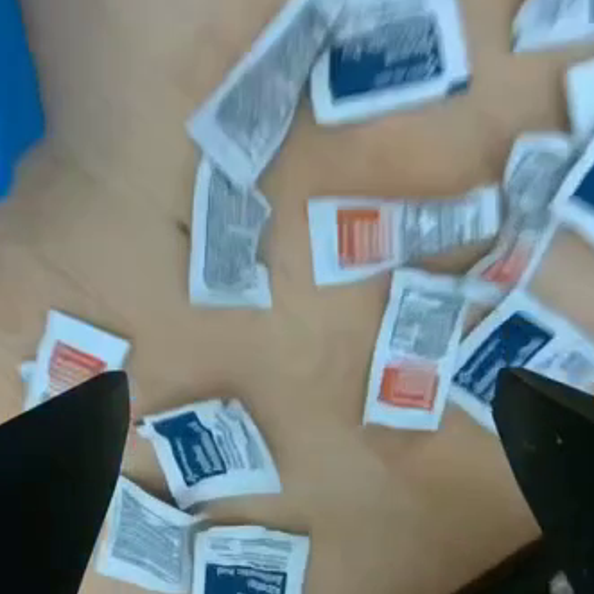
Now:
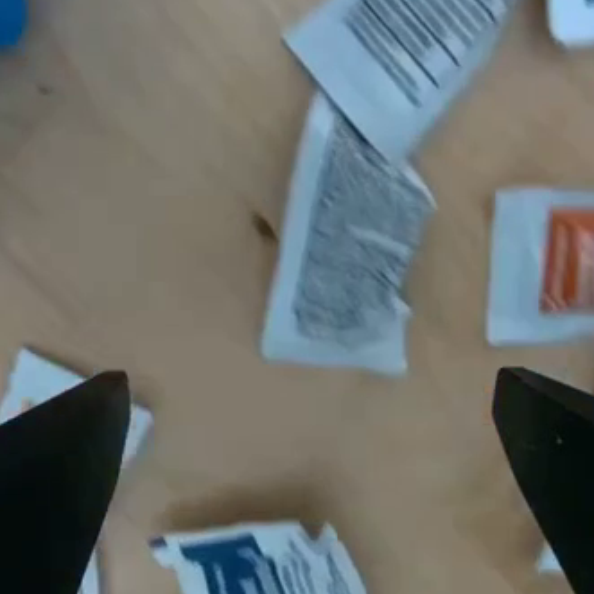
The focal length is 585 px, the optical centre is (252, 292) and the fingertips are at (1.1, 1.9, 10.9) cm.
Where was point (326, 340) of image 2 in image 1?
[223, 290]
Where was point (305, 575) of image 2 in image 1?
[230, 439]
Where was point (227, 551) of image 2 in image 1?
[181, 425]
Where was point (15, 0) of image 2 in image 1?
[39, 117]
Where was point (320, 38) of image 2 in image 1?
[202, 127]
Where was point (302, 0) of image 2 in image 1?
[192, 108]
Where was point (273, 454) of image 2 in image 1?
[202, 361]
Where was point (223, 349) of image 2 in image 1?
[167, 299]
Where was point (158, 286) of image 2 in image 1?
[128, 265]
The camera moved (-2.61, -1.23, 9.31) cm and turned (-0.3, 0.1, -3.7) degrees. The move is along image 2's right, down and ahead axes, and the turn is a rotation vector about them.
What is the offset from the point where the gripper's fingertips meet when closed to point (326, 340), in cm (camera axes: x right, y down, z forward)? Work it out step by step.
Same point in image 1: (223, 290)
Lens distortion: small
Without the rotation = (223, 290) rotated by (0.3, -0.1, 3.7) degrees = (222, 285)
Shift in x = 222 - 326 = -104 px
Pixels from centre = 222 - 252 = -30 px
Depth = (focal length * move right - pixels from centre * move ahead) / shift = (585 * (-2.61) - (-30) * 9.31) / (-104) = (-1526.85 - (-279.3)) / (-104) = -1247.55 / (-104) = 12.0 cm
Right of the camera = (x - centre x) * depth / focal length = (326 - 252) * 12.0 / 585 = 1.5 cm
Down from the camera = (y - centre y) * depth / focal length = (340 - 292) * 12.0 / 585 = 1.0 cm
Offset = (right, down, depth) - fingertips = (1.5, 1.0, 12.0) - (1.1, 1.9, 10.9) = (0.4, -0.9, 1.1) cm
If I closed now, would that point be between the fingertips? maybe
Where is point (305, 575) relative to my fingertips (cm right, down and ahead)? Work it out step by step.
Same point in image 1: (230, 439)
Lens distortion: small
Without the rotation = (230, 439) rotated by (0.3, -0.1, 3.7) degrees = (220, 434)
Shift in y = 434 - 575 = -141 px
Pixels from centre = 434 - 292 = 142 px
Depth = (focal length * move down - pixels from centre * move ahead) / shift = (585 * (-1.23) - 142 * 9.31) / (-141) = (-719.55 - 1322.02) / (-141) = -2041.57 / (-141) = 14.5 cm
Right of the camera = (x - centre x) * depth / focal length = (305 - 252) * 14.5 / 585 = 1.3 cm
Down from the camera = (y - centre y) * depth / focal length = (575 - 292) * 14.5 / 585 = 7.0 cm
Offset = (right, down, depth) - fingertips = (1.3, 7.0, 14.5) - (1.1, 1.9, 10.9) = (0.2, 5.1, 3.6) cm
If I closed now, would that point be between the fingertips? no
